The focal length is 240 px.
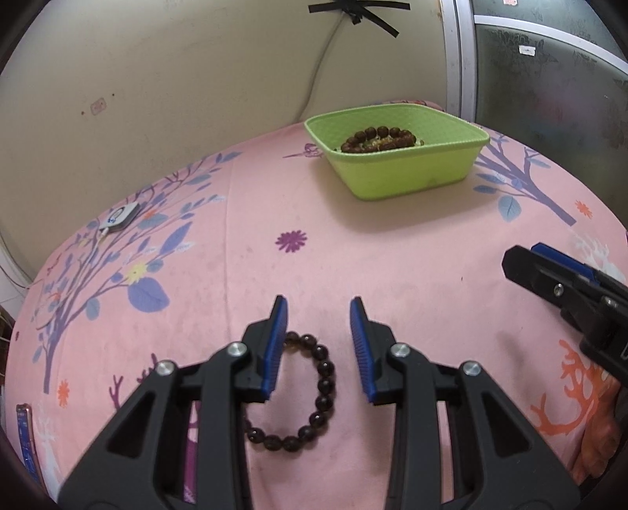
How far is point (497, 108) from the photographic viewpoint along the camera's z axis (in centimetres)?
36.7

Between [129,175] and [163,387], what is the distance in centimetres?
47.2

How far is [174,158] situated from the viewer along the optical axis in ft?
1.236

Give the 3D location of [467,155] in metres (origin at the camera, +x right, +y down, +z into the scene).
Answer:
(0.138, -0.085, 0.178)

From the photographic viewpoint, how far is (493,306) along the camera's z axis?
120 mm

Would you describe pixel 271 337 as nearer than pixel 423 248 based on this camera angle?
Yes

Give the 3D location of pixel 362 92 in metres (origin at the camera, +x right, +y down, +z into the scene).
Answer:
(0.093, -0.317, 0.413)

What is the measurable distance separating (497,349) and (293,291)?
13.6cm

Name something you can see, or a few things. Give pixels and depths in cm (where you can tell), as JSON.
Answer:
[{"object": "pink floral cloth", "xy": [251, 220], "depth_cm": 22.5}, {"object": "brown bead bracelet", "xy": [379, 138]}, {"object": "dark glass door", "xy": [550, 79]}, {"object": "dark beaded bracelet", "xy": [314, 400]}, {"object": "green basket", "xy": [408, 173], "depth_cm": 18.4}]

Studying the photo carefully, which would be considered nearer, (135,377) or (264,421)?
(264,421)

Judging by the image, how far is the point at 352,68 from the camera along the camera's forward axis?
1.222ft

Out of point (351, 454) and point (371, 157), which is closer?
point (351, 454)

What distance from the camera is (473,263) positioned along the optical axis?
0.478 feet

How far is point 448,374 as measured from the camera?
0.066 metres

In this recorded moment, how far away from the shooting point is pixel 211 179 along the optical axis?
33.5cm

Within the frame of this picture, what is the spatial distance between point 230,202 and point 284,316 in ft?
0.626

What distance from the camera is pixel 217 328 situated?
145 millimetres

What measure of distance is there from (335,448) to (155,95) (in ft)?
1.639
